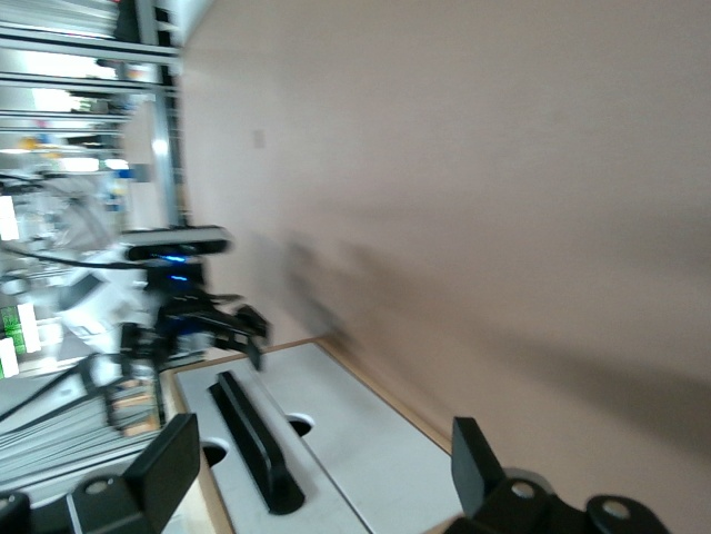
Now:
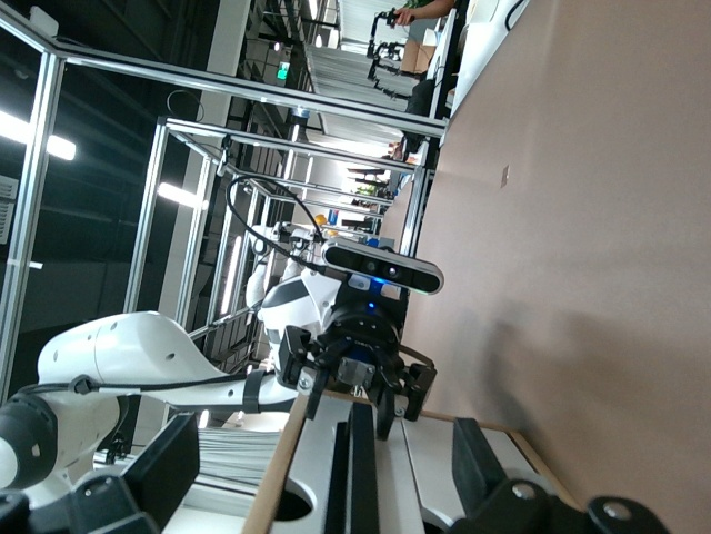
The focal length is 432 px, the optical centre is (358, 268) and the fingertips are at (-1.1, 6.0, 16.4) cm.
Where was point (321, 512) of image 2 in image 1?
[235, 449]
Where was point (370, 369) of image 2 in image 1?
[209, 335]
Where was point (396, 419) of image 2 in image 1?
[238, 366]
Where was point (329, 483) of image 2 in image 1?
[229, 430]
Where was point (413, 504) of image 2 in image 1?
[279, 415]
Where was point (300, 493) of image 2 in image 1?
[211, 445]
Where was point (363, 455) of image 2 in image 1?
[246, 404]
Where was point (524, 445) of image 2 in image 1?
[331, 344]
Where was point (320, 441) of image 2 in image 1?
[201, 406]
